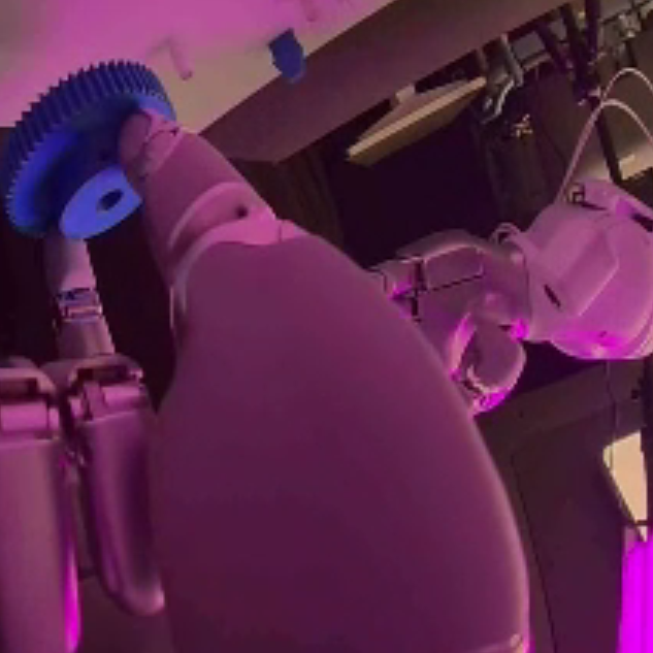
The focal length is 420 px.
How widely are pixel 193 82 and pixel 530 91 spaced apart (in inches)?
59.34

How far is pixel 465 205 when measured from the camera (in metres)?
2.519

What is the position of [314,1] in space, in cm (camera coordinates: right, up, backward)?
(0.2, 15.8, -23.2)

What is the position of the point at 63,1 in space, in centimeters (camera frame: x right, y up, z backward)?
(-8.9, 9.9, -11.4)

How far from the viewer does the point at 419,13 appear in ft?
1.138

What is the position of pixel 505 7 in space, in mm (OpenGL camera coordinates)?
(237, 294, -447)

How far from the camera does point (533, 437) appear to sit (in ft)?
9.228

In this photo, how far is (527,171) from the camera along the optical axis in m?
2.201

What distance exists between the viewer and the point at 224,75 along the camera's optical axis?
0.883 ft

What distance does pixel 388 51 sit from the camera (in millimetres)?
415

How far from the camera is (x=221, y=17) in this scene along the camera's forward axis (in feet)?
0.638

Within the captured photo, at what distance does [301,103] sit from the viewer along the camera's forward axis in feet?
1.493

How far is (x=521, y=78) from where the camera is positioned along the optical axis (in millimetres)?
1227
